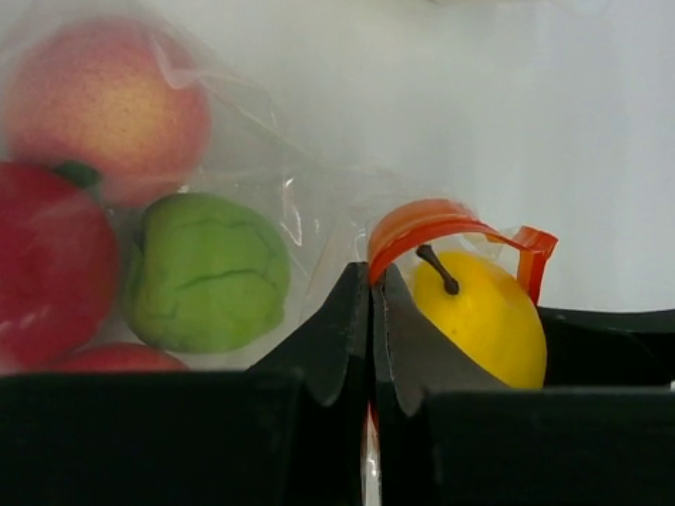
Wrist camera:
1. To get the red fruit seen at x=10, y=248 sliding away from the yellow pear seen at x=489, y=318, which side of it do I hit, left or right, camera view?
Right
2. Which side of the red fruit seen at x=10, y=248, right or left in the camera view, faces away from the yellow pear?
Left
